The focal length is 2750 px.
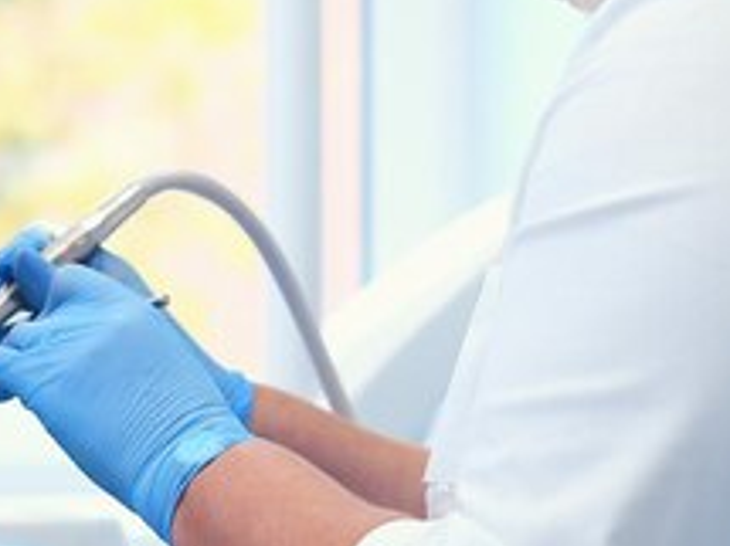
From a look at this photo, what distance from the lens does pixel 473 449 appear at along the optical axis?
51.3 inches

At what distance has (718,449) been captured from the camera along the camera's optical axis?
1.25 metres

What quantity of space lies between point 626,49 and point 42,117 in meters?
3.52

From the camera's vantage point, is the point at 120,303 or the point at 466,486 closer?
the point at 466,486

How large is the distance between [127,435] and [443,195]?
301cm

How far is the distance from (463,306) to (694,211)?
160 cm

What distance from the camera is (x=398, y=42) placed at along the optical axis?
445 centimetres

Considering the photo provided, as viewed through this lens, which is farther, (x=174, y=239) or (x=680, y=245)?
(x=174, y=239)

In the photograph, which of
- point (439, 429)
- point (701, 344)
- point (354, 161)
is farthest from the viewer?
point (354, 161)

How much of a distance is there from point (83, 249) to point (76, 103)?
299 cm

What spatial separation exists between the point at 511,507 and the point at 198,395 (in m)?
0.31

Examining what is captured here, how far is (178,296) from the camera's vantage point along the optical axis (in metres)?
4.84

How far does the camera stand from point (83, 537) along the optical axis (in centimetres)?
282

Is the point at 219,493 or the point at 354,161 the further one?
the point at 354,161

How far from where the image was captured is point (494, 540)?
1.27 metres

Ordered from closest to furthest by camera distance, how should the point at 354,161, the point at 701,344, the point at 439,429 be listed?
the point at 701,344 < the point at 439,429 < the point at 354,161

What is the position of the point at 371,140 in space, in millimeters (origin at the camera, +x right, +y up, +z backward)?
(11, 217, -4510)

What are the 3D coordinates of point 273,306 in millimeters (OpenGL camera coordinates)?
(-146, -54, -4393)

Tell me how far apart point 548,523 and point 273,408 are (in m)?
0.69

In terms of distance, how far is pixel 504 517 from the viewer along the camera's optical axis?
127 cm

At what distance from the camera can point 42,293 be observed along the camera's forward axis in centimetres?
172

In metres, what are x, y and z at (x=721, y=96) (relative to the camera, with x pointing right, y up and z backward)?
(0.16, 0.08, -1.29)
